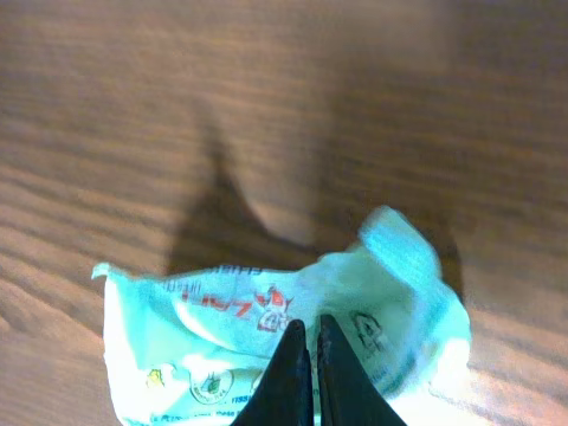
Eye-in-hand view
1. depth from camera for point (329, 347)
Measure in cm.
7.7 cm
2. What's the depth of point (139, 114) in this frame, in cm?
16.6 cm
3. Depth of point (51, 155) from the viewer, in cm?
17.9 cm
4. Find the distance between point (21, 225) and the camera. Measure in cm.
18.3 cm
